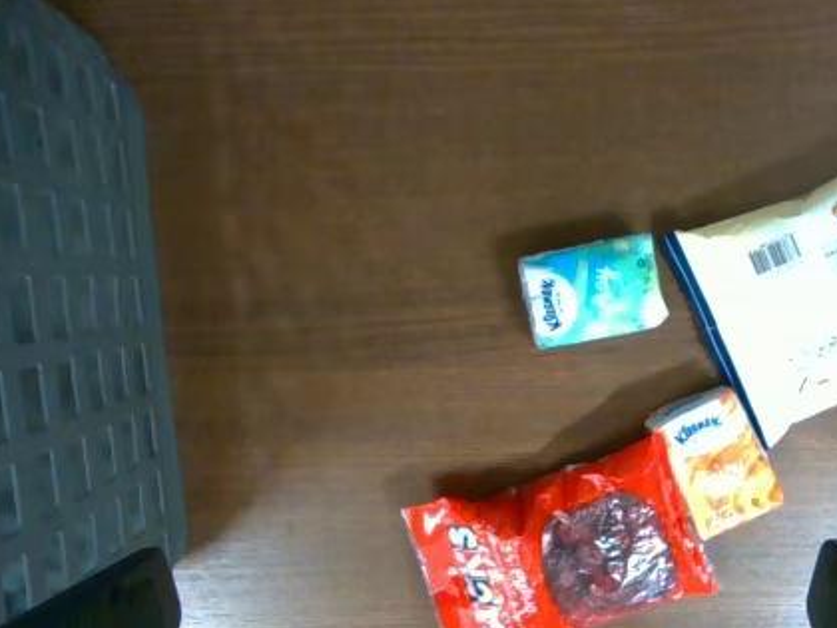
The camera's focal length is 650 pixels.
Out of the teal packet @ (590, 284) and the small barcode, the one positioned closer to the gripper's fingertips is the teal packet.
Horizontally in the image, the orange packet @ (728, 483) is, relative to the teal packet @ (590, 284), to the right.
